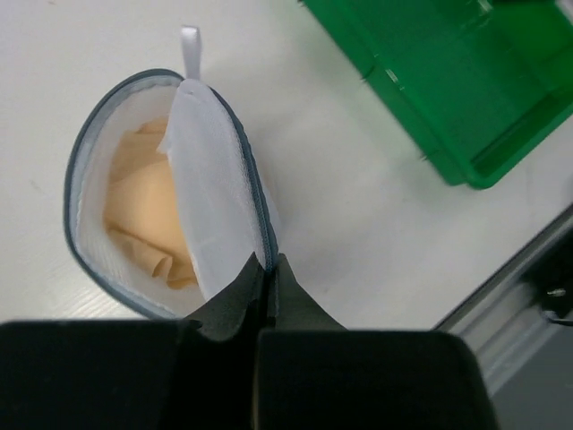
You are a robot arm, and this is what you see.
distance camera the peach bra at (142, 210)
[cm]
Roughly 28 cm.
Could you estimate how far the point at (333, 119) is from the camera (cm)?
Roughly 42 cm.
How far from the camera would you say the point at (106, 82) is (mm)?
Roughly 385 mm.
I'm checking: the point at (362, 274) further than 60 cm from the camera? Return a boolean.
False
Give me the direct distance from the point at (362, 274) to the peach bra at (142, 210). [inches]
Roughly 10 in.
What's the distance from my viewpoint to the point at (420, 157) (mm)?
Roughly 433 mm.
